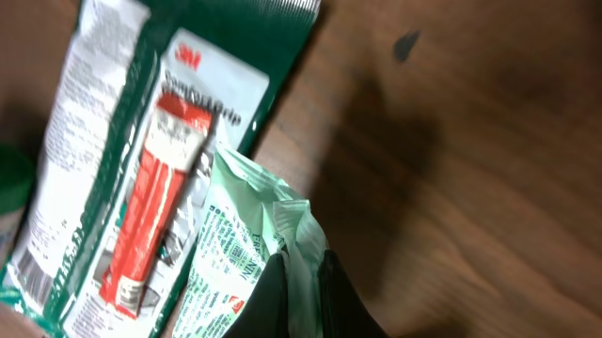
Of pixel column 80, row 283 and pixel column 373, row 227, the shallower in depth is pixel column 373, row 227.
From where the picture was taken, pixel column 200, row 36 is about 0.15 m away.
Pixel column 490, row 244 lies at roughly 0.16 m from the camera.
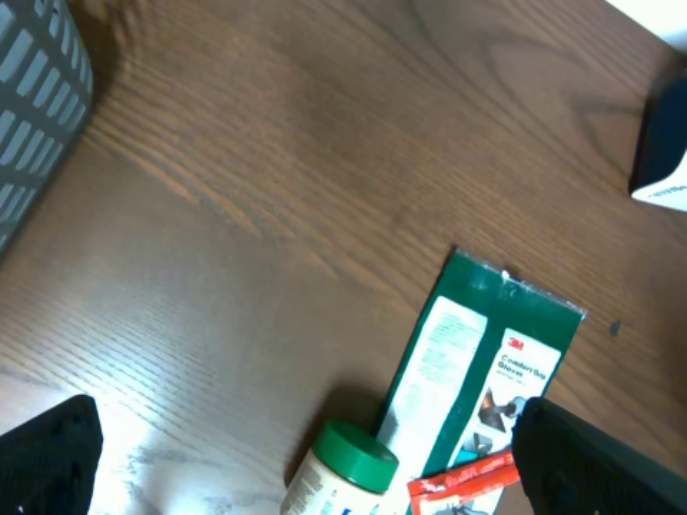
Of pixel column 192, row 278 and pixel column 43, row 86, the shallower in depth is pixel column 43, row 86.
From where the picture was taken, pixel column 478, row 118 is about 0.43 m away.
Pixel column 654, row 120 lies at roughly 0.45 m from the camera.
